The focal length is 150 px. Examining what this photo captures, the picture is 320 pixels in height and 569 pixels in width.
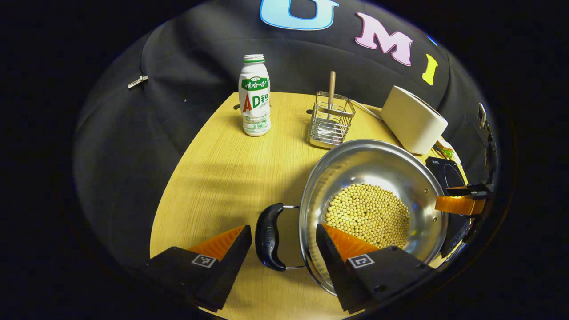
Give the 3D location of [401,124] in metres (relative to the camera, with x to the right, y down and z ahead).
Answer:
(0.362, -0.135, 0.305)

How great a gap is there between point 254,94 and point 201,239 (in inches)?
10.82

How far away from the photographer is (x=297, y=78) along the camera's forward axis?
1.618ft

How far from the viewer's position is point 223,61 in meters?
0.372

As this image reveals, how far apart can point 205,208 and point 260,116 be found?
211 mm

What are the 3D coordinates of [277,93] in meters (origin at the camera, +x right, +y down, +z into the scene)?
(-0.022, -0.308, 0.489)

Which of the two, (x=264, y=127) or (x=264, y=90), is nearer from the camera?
(x=264, y=90)

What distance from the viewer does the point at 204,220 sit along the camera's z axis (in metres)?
0.168

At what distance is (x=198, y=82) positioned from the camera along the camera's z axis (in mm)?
429

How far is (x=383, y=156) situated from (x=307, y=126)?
20.1 cm

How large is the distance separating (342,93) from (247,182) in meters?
0.619

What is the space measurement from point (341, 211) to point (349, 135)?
22.7 centimetres

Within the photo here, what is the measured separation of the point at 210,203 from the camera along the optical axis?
18.8 centimetres

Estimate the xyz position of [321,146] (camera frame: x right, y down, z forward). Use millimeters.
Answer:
(81, -39, 291)

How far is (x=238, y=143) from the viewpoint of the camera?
281 millimetres

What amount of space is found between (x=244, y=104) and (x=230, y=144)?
96 millimetres

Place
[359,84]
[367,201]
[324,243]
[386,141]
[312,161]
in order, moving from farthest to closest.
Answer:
[359,84] > [386,141] > [312,161] > [367,201] > [324,243]

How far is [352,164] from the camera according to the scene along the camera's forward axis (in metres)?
0.213

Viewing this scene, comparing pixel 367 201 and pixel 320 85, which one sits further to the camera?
pixel 320 85

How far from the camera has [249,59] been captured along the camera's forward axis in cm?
17.5

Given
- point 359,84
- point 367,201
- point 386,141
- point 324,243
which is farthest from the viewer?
point 359,84

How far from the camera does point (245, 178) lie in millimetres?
225
